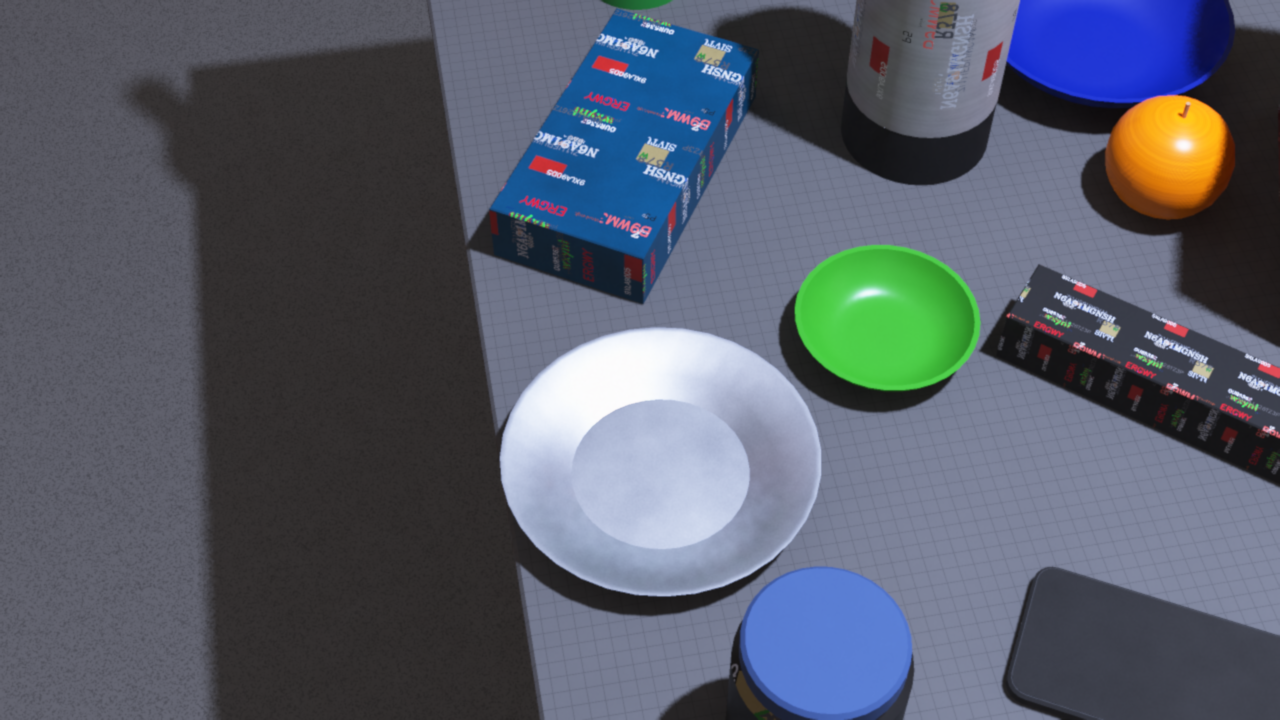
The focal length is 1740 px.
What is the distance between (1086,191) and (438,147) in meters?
1.12

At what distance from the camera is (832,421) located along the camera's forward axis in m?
0.92

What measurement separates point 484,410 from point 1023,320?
0.95 metres

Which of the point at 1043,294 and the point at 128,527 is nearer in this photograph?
the point at 1043,294

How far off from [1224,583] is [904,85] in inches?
12.36

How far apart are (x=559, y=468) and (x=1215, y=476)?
33.8 centimetres

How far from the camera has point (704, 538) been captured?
0.87 metres

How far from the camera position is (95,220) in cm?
195.0

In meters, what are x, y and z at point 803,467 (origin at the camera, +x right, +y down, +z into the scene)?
(0.083, 0.054, 0.882)

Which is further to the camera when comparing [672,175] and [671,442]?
[672,175]

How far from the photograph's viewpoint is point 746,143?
1.04 meters

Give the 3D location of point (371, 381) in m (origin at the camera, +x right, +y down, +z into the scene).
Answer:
(-0.280, 0.022, 1.817)

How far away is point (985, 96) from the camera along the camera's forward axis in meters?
0.98

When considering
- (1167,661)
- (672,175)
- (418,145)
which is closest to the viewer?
(1167,661)

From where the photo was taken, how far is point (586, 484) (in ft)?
2.93

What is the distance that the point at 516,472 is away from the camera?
0.88 meters

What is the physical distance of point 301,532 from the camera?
170.8 centimetres
